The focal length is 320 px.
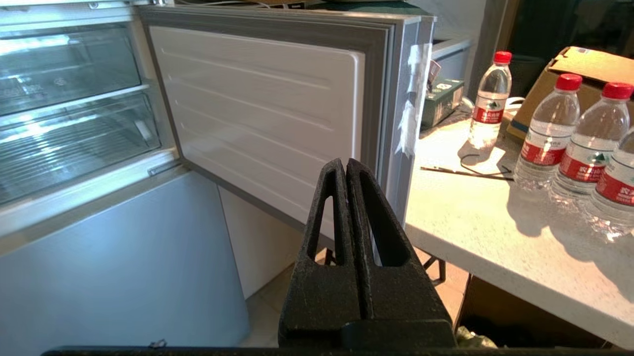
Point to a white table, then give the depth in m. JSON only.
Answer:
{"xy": [496, 212], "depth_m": 0.550}

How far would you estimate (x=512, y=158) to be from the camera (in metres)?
0.69

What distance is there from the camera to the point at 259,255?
125.3 centimetres

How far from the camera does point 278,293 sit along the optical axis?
4.613 feet

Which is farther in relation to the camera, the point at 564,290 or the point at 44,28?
the point at 44,28

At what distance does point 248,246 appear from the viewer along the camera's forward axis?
1.18 metres

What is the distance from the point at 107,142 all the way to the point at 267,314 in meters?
0.94

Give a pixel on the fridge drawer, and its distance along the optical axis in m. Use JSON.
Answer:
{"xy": [74, 143], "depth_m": 0.687}

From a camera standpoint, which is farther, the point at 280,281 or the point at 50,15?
the point at 280,281

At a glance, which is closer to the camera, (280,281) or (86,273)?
(86,273)

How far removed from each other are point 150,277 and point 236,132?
1.705 feet

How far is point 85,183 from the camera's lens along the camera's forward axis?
713 mm

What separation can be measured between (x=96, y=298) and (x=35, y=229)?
212mm

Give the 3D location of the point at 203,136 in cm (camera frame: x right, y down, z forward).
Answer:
(-23.7, -8.9, 67.0)

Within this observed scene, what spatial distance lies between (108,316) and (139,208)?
11.30 inches

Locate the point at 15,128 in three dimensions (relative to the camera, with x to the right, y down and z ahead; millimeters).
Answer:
(-576, -96, 608)

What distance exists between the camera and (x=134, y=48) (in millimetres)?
709

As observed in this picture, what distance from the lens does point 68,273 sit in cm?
67.8

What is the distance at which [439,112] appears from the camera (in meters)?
0.82
